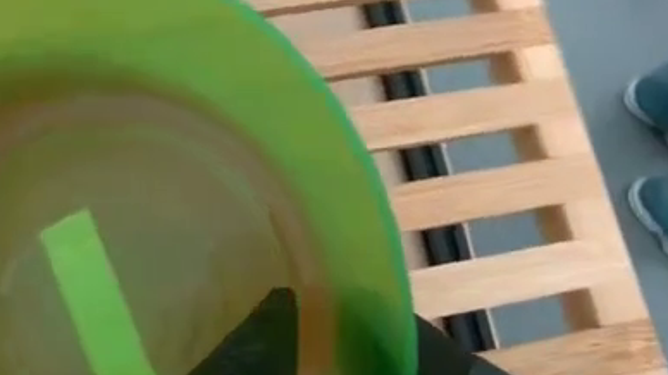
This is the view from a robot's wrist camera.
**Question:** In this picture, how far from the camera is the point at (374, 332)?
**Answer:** around 0.086 metres

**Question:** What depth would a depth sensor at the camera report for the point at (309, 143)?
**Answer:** around 0.093 metres

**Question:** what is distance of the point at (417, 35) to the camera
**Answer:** around 0.192 metres

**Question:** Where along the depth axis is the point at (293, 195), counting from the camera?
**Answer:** around 0.102 metres

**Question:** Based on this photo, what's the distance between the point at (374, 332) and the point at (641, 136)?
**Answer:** around 1.524 metres

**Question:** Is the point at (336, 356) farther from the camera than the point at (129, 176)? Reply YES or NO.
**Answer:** NO

